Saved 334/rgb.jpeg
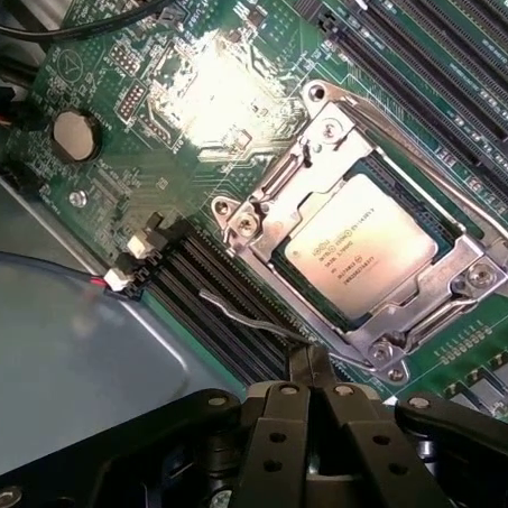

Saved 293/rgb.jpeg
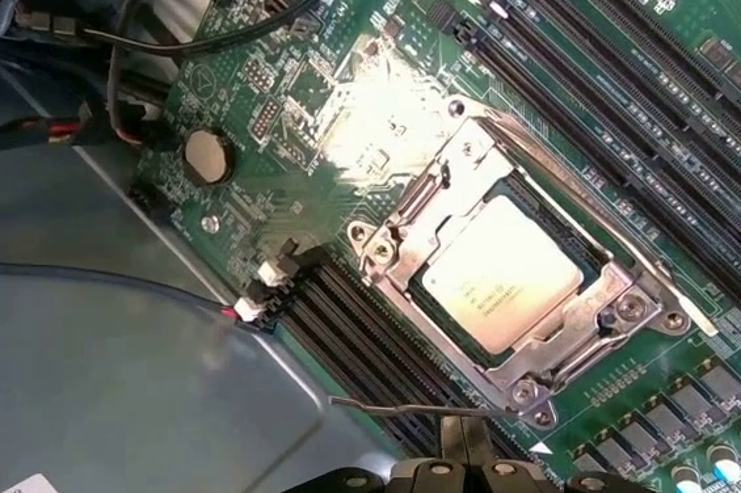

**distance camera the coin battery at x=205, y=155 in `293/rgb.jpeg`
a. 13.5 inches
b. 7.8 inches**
b

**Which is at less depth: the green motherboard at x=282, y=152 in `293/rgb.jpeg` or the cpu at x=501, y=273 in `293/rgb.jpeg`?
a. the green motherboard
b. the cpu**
b

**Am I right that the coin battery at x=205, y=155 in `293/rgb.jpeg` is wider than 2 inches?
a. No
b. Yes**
a

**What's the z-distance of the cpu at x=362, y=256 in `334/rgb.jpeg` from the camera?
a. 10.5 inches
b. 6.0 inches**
b

